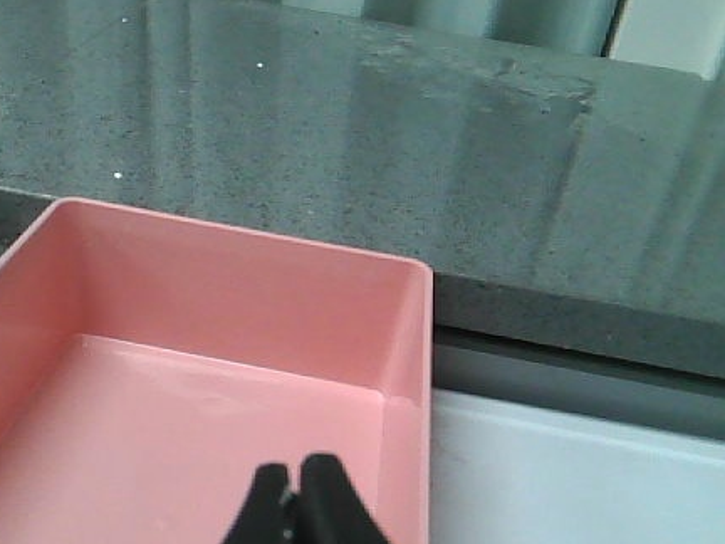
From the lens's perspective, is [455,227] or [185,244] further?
[455,227]

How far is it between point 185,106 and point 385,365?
307 millimetres

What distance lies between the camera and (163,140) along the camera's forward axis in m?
0.635

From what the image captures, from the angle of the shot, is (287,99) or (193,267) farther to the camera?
(287,99)

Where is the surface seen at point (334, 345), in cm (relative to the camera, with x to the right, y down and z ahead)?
(-1.8, 4.8, 54.1)

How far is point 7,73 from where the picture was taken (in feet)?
2.289

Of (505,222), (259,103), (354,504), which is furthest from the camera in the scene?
(259,103)

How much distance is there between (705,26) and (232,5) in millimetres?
582

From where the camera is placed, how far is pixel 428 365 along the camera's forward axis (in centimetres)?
43.7

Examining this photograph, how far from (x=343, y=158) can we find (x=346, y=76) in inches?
8.75

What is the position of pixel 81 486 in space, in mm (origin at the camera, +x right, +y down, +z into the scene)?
(-152, 116, 435)

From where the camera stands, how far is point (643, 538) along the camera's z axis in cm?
49.3

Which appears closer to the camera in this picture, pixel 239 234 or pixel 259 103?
pixel 239 234

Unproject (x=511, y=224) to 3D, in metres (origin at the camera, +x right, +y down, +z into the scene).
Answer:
(0.106, -0.034, 0.609)

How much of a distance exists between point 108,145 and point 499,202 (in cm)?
29.7

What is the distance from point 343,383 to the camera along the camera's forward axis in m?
0.555

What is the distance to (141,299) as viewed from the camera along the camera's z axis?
53.3cm

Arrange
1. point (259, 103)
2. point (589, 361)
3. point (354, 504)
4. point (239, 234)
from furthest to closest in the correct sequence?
point (259, 103)
point (589, 361)
point (239, 234)
point (354, 504)

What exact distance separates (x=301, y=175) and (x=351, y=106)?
0.177 metres

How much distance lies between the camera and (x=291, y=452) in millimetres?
490

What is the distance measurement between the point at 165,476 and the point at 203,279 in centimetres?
13.0

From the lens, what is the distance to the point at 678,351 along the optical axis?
0.544 meters

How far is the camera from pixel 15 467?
43.7cm
